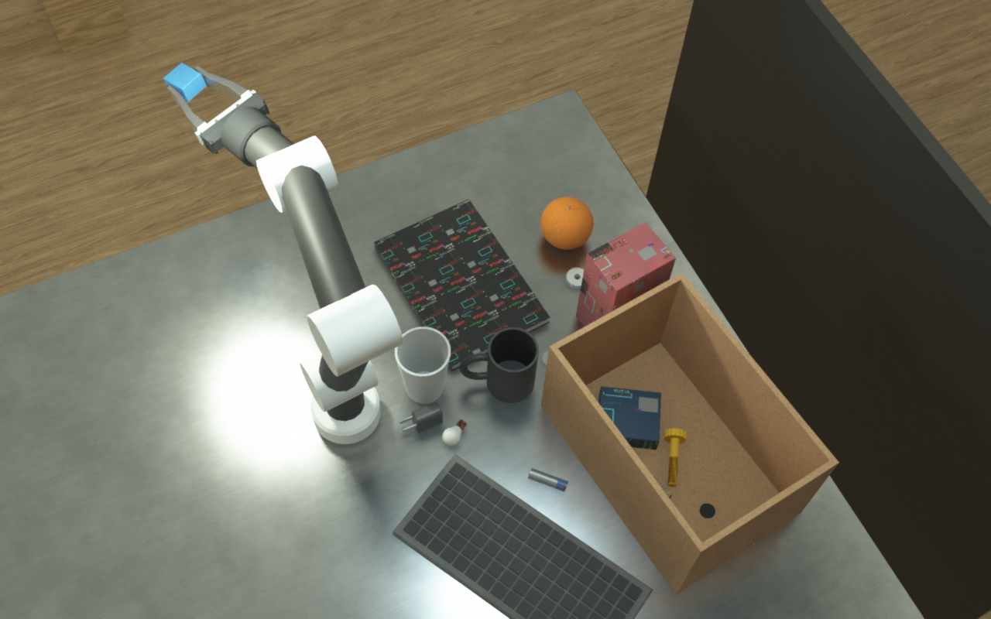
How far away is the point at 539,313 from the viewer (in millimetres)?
1584

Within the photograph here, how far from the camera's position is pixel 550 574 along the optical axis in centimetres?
140.1

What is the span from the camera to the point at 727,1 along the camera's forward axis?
5.539 feet

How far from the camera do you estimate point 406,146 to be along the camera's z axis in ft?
9.494

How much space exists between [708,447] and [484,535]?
319 millimetres

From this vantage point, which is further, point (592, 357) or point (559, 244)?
point (559, 244)

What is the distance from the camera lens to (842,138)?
1.548 meters

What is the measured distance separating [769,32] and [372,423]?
777mm

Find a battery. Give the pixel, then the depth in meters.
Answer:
[547, 480], 1.465 meters

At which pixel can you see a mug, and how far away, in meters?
[509,356], 1.549 meters

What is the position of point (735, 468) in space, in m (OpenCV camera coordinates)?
(0.311, 0.207, 1.492)

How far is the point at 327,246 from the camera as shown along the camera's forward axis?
4.033ft

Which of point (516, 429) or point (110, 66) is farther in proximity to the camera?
point (110, 66)

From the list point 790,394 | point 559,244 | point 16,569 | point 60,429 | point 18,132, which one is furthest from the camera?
point 18,132

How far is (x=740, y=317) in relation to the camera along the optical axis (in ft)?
6.707

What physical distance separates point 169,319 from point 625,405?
2.081 feet

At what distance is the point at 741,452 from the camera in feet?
4.933

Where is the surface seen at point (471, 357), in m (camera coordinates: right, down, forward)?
(-0.030, 0.061, 1.477)

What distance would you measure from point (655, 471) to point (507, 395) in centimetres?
21.6
